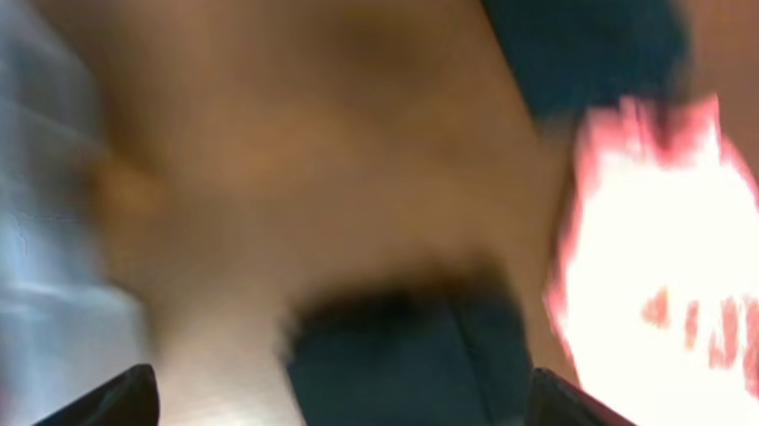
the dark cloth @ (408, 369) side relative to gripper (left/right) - right
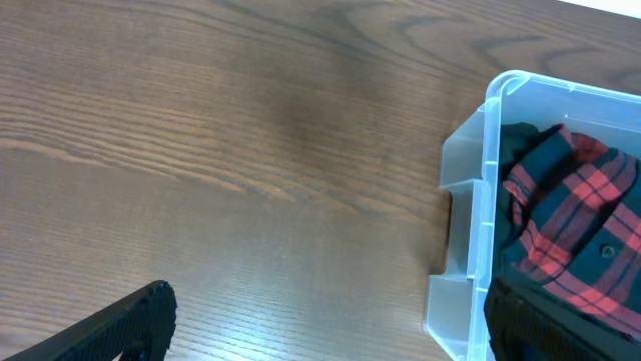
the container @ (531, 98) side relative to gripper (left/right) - right
